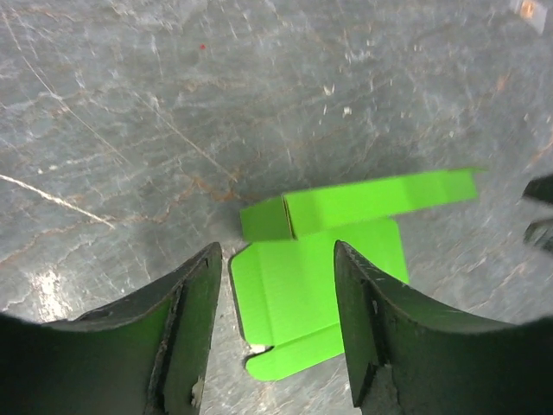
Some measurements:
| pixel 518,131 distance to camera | 40 centimeters. |
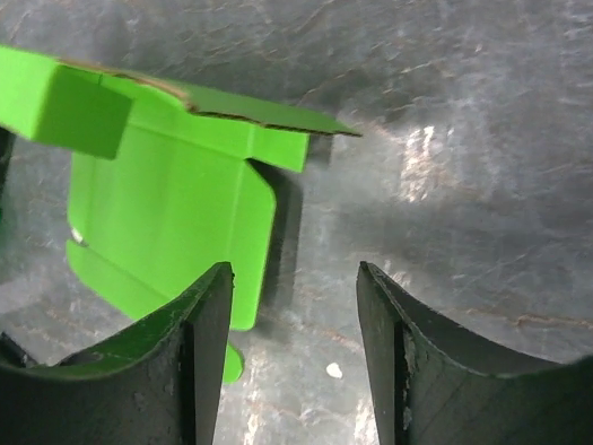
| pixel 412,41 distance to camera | 14 centimeters. |
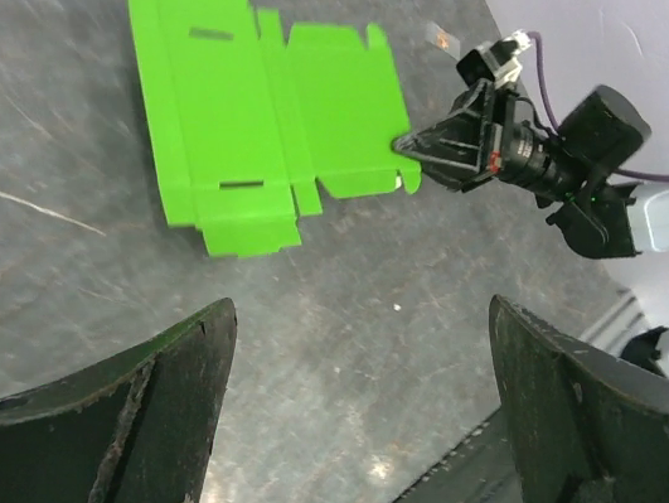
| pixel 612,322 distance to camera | 74 centimeters. |
